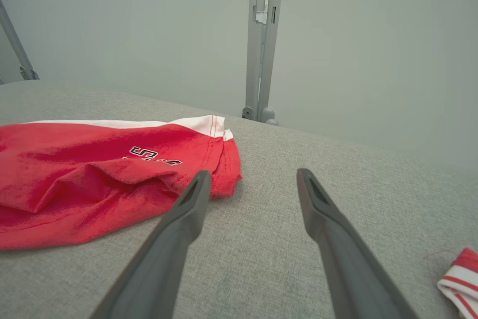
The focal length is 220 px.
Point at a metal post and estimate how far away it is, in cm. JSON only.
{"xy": [261, 58], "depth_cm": 60.2}
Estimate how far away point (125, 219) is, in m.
0.18
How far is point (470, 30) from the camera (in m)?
0.43
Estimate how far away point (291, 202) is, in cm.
21.5
